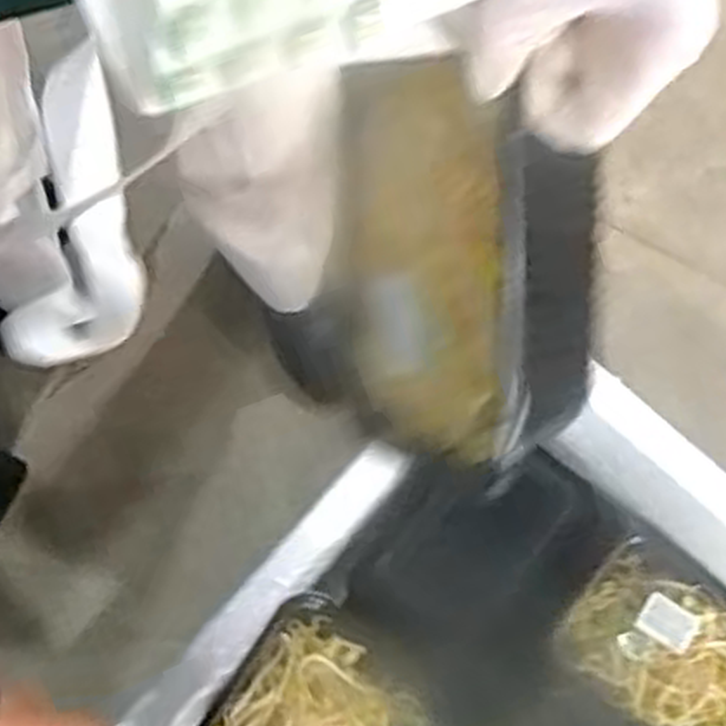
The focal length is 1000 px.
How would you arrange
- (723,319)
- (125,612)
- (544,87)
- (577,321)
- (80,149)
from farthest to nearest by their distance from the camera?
(723,319) → (125,612) → (80,149) → (577,321) → (544,87)

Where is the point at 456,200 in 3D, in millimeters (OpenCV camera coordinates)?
(36, -63, 395)

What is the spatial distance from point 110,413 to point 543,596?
23.04 inches

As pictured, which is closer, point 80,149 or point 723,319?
point 80,149

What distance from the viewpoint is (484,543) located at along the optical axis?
778mm

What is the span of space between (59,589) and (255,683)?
23.62 inches

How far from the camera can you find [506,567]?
0.772 m

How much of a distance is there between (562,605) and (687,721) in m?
0.122

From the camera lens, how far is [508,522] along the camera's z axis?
78.1 cm

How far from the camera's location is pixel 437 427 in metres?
0.419

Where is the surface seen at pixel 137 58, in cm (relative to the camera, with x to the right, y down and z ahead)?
(-6.8, -9.1, 30.4)

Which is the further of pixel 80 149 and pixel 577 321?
pixel 80 149

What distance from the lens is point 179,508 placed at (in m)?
1.101

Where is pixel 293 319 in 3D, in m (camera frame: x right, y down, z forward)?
(-0.080, -0.049, 1.156)

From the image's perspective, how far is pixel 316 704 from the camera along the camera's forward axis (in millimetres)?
528

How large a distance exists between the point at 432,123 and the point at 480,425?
0.398ft

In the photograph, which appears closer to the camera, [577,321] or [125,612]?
[577,321]

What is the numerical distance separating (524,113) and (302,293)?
71.0 cm

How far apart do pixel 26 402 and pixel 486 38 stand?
91.3cm

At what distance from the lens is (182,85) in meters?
0.291

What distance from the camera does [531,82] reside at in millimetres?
353

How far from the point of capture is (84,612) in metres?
1.042

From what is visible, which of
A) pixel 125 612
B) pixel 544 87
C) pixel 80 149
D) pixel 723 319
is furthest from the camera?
pixel 723 319
